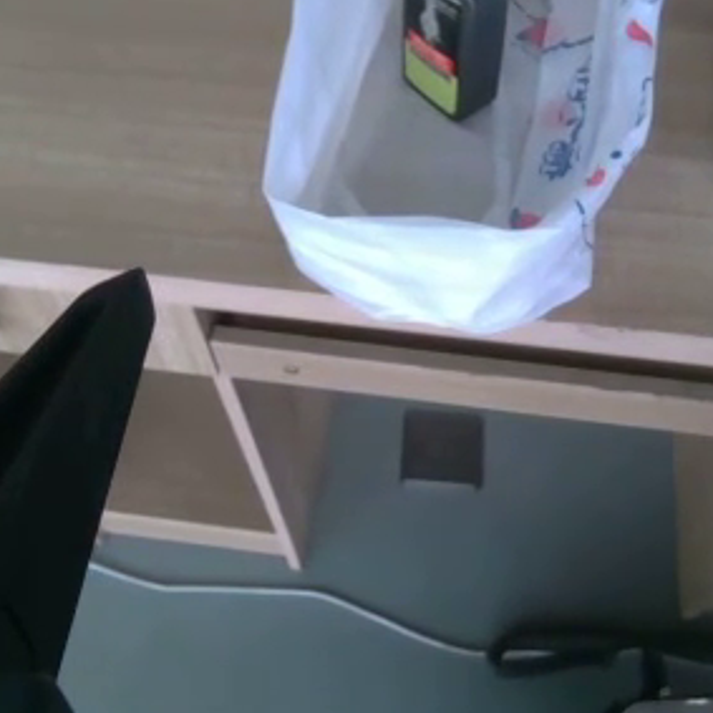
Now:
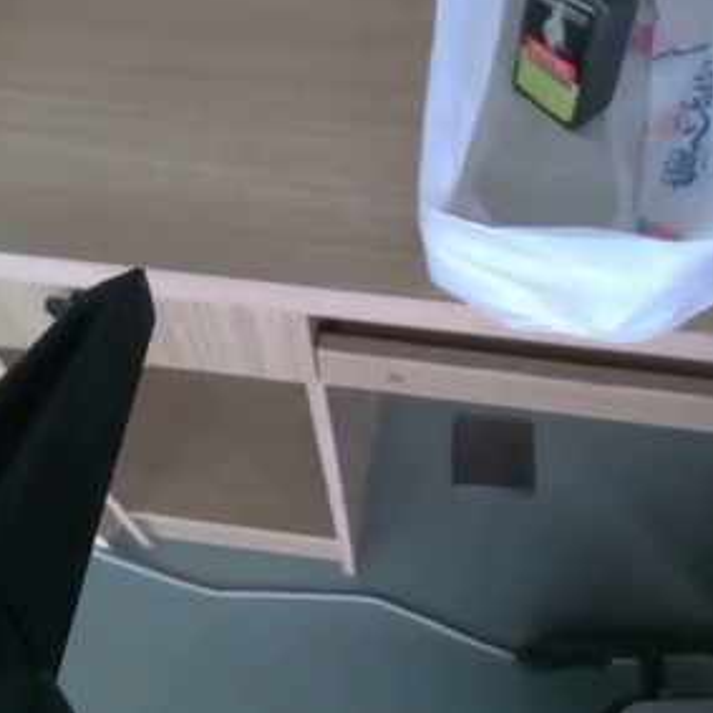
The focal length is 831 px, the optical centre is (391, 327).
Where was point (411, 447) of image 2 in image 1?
[359, 442]
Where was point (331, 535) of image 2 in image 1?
[269, 529]
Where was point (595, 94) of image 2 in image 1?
[476, 86]
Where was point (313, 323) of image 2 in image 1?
[203, 316]
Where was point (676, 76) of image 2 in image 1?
[563, 69]
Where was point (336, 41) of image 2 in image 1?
[233, 36]
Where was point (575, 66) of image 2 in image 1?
[452, 59]
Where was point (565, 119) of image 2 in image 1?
[450, 112]
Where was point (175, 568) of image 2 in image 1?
[121, 563]
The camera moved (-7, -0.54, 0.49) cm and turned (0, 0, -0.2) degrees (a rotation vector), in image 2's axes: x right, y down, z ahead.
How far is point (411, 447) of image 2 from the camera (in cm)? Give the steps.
In image 1: (359, 442)
Lens distortion: small
With the camera's turn undone = (359, 442) rotated by (0, 0, 0.2) degrees = (359, 442)
Shift in x = 359 − 411 = -52 px
Pixels from centre = 359 − 391 = -32 px
Depth = (focal length × move right − pixels from centre × move ahead) ÷ shift = (831 × (-7) − (-32) × 0.49) ÷ (-52) = (-5817 − (-15.68)) ÷ (-52) = -5801.32 ÷ (-52) = 111.6 cm
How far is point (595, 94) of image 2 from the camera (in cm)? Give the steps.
In image 1: (476, 86)
Lens distortion: small
With the camera's turn undone = (476, 86) rotated by (0, 0, 0.2) degrees = (477, 86)
Shift in x = 477 − 595 = -118 px
Pixels from centre = 477 − 391 = 86 px
Depth = (focal length × move right − pixels from centre × move ahead) ÷ shift = (831 × (-7) − 86 × 0.49) ÷ (-118) = (-5817 − 42.14) ÷ (-118) = -5859.14 ÷ (-118) = 49.7 cm
